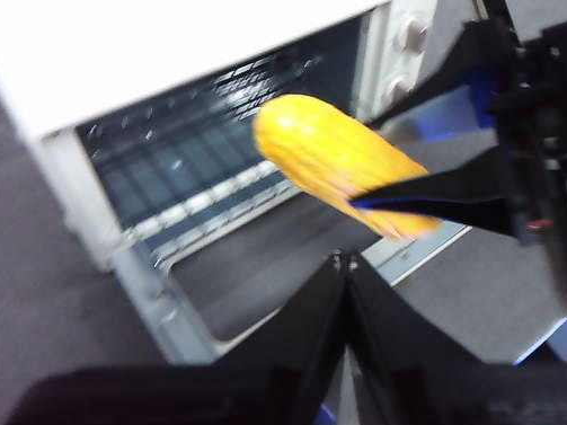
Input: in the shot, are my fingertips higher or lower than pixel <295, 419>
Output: Higher
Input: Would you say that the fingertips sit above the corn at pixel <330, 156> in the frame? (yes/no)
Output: No
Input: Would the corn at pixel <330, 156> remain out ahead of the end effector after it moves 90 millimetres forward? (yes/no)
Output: Yes
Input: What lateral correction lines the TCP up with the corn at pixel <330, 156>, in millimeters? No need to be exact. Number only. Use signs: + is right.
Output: -8
